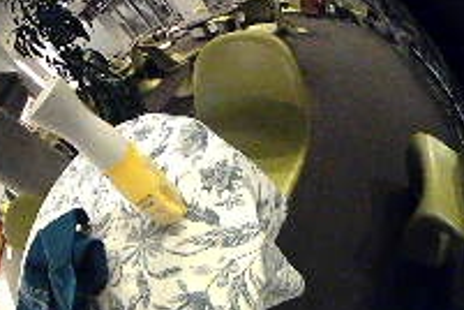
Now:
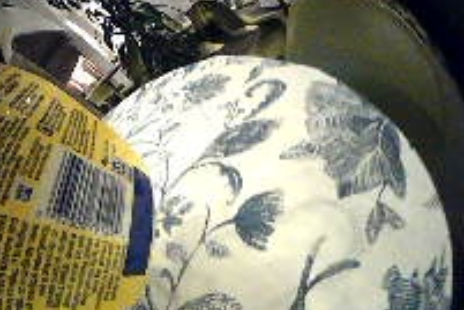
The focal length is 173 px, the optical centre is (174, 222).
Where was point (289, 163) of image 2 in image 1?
[171, 155]
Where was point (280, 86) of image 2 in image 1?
[171, 128]
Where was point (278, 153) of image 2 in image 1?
[168, 153]
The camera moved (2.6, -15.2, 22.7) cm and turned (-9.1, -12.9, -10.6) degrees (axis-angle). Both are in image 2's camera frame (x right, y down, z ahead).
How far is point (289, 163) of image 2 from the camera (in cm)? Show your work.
Same point in image 1: (171, 155)
Lens distortion: too large to triangulate
Depth ~ 9.9 cm
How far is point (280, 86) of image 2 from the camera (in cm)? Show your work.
Same point in image 1: (171, 128)
Lens distortion: too large to triangulate
Depth ~ 12.0 cm
